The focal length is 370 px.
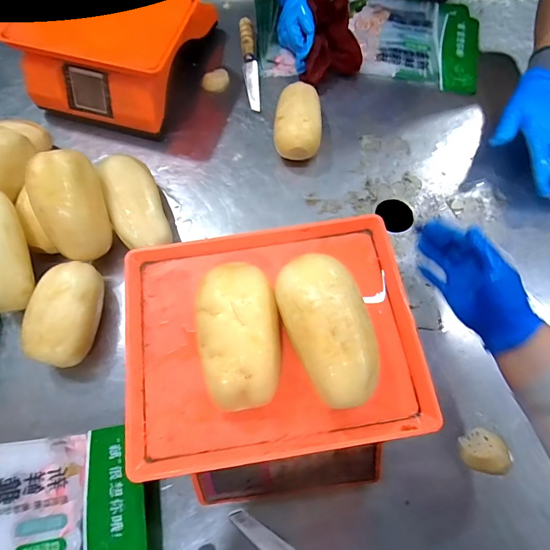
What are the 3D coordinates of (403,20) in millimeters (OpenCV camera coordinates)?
(251, -496, 718)

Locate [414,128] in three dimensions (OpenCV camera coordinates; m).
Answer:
(0.243, -0.256, 0.642)

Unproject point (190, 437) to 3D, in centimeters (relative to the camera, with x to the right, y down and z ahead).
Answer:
(-8.2, 15.8, 35.9)

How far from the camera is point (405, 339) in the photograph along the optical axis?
1.252ft

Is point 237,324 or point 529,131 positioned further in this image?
point 529,131

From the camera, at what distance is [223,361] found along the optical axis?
1.067ft

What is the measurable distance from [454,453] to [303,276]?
0.33 m

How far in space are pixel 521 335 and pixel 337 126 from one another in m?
0.43

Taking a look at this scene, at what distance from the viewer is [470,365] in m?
0.50

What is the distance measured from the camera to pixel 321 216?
57.8 cm

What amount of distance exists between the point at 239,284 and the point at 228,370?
0.259ft

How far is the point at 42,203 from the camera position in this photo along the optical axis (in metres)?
0.47

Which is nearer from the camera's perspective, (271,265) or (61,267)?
(271,265)

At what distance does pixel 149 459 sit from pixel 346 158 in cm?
51.8

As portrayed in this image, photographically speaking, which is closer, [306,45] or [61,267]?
[61,267]

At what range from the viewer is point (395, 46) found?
70.2cm

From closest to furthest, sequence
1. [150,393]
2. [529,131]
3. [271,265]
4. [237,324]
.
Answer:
[237,324]
[150,393]
[271,265]
[529,131]

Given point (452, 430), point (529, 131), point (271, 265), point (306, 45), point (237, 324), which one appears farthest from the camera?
point (306, 45)

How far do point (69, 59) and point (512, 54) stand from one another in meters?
0.79

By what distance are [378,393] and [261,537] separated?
0.23 metres

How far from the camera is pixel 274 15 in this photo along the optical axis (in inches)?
29.03

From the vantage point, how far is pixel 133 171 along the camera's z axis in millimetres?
530

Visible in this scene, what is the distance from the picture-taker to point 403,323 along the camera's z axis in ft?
1.27
